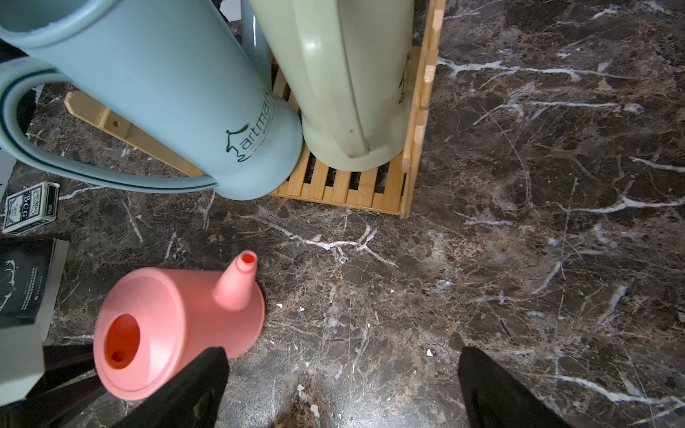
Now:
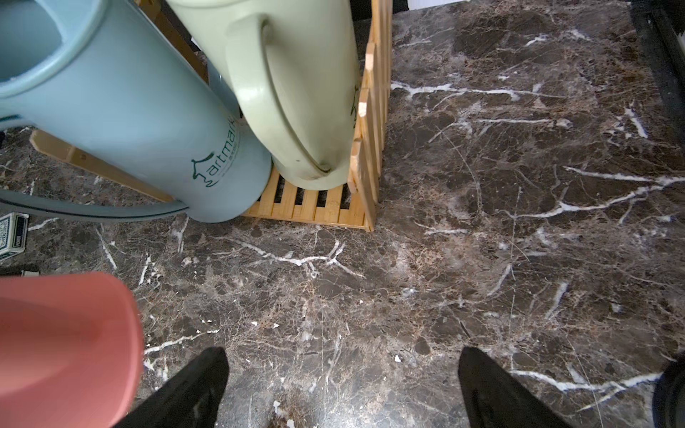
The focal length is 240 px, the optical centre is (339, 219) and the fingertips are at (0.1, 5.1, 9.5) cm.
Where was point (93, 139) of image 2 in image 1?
[129, 102]
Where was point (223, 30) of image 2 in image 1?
out of view
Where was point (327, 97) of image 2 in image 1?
[379, 64]
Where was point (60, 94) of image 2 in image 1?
[94, 47]
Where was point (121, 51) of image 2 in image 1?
[159, 4]
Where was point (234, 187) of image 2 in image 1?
[265, 164]
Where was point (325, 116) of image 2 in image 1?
[375, 86]
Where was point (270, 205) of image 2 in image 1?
[299, 185]
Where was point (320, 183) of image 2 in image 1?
[357, 163]
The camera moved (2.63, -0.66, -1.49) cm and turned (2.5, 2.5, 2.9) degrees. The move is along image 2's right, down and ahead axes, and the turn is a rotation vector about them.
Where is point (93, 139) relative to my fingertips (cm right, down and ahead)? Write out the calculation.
Same point in image 1: (129, 102)
Lens distortion: small, but non-square pixels can throw off triangulation
Estimated depth ≈ 18.1 cm
Right of the camera ≈ -18.6 cm
Down from the camera ≈ -5.6 cm
Offset = (right, down, depth) − fingertips = (-18.6, -5.6, 18.1) − (0.1, 5.1, 9.5) = (-18.7, -10.7, 8.6) cm
Is that point where the fingertips would close? no
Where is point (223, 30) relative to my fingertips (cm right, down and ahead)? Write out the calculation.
Same point in image 1: out of view, so can't triangulate
Estimated depth ≈ 13.5 cm
Right of the camera ≈ -6.5 cm
Down from the camera ≈ -9.9 cm
Offset = (right, down, depth) − fingertips = (-6.5, -9.9, 13.5) − (0.1, 5.1, 9.5) = (-6.6, -15.0, 4.0) cm
Is that point where the fingertips would close? no
